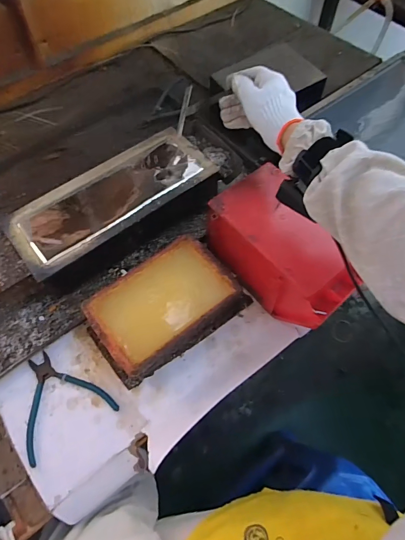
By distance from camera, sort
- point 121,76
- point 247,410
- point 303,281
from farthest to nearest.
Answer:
point 247,410 > point 121,76 > point 303,281

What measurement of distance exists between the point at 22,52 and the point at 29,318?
0.646 metres

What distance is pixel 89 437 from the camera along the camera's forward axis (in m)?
0.483

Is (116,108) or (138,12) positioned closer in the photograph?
(116,108)

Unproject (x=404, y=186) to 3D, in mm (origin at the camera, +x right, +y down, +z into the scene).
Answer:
(176, -73, 305)

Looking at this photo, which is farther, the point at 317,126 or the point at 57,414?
the point at 57,414

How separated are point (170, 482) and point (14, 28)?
1.302 m

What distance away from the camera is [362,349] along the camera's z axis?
53.09 inches

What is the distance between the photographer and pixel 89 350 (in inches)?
21.15

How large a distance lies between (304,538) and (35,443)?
1.197 feet

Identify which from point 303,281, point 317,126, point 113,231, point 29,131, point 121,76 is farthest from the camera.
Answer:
point 121,76

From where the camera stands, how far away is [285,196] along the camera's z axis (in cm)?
45.3

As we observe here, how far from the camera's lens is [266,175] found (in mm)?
544

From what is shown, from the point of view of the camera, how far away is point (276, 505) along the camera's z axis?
19.00 inches

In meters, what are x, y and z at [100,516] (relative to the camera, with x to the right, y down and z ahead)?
(-0.142, 0.342, 0.485)

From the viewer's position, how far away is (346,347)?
4.553ft

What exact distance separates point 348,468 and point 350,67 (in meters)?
0.920

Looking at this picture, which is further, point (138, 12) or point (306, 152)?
point (138, 12)

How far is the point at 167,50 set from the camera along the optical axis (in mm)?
948

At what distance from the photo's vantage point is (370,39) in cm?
116.9

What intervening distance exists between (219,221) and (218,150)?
0.550 ft

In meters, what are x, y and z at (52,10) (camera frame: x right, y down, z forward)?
(-0.336, -0.581, 0.784)

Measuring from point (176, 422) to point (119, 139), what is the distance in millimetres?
573
